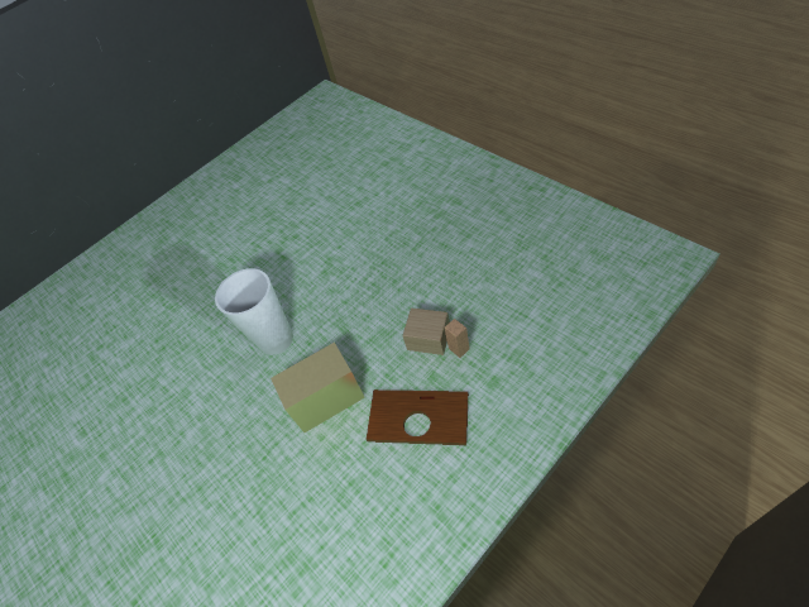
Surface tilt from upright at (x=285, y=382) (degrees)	90
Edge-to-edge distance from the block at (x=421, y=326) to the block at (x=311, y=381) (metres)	0.08
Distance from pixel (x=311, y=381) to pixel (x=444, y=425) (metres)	0.16
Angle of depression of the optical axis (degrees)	53
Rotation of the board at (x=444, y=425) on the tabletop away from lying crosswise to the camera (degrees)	6
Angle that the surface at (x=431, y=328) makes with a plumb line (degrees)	90
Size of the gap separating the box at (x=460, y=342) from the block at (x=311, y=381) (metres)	0.12
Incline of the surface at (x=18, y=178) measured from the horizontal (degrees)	90
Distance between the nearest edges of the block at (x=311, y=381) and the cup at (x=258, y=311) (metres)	0.07
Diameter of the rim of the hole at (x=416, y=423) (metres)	0.03
